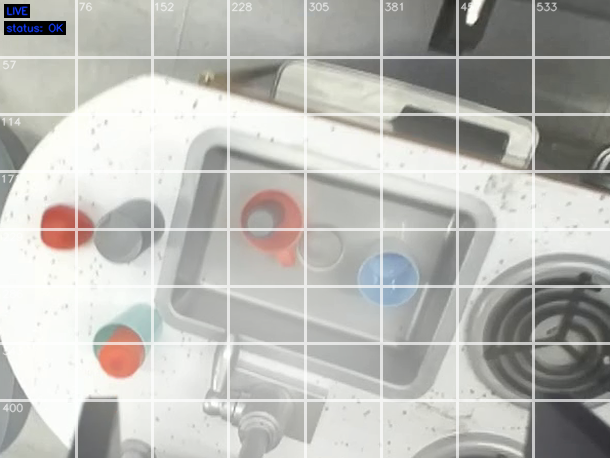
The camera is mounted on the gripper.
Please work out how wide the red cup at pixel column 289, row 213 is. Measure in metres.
approximately 0.054 meters
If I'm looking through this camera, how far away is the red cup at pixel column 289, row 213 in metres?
approximately 0.638 meters
